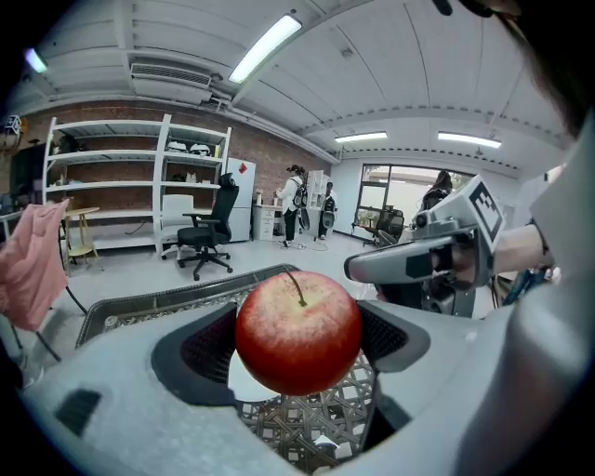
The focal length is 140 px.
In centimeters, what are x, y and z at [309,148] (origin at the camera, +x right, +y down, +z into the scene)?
(33.3, -252.7, 370.4)

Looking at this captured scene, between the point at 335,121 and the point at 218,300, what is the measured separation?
3747 mm

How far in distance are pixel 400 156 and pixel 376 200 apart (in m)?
1.602

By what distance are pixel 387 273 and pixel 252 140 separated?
365.0 centimetres

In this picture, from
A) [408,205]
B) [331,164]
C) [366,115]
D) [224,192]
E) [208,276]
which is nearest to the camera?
[208,276]

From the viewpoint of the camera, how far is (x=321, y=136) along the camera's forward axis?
11.714ft

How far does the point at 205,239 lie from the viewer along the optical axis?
1326 millimetres

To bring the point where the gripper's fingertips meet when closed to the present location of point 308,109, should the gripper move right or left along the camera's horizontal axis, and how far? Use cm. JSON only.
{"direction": "right", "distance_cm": 21.5}

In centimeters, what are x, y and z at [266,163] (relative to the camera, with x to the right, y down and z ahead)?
(-77.6, -177.6, 320.7)

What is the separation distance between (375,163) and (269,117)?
3599 mm

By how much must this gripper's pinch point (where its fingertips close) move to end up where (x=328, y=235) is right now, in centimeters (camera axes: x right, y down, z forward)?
(98.7, -2.2, 432.8)

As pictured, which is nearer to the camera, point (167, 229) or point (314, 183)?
point (167, 229)

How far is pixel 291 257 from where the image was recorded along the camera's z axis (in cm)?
230.8

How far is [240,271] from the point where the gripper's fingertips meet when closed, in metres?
1.752

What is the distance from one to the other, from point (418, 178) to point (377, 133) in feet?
7.646

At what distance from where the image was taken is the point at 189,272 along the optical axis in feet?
4.558

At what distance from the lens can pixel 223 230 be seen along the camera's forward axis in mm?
1521

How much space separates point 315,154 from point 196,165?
11.843 feet

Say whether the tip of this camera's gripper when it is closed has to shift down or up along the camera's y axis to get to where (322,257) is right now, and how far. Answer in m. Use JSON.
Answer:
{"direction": "down", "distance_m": 0.362}

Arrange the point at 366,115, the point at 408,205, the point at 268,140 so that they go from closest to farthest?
the point at 366,115
the point at 268,140
the point at 408,205

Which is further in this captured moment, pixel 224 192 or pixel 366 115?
pixel 366 115

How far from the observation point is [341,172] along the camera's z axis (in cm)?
490.0

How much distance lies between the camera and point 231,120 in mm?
2323

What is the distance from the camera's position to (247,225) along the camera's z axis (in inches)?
102.57

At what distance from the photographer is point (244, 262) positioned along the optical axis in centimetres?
188.1

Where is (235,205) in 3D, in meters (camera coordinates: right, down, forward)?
(-1.109, -0.515, 2.358)
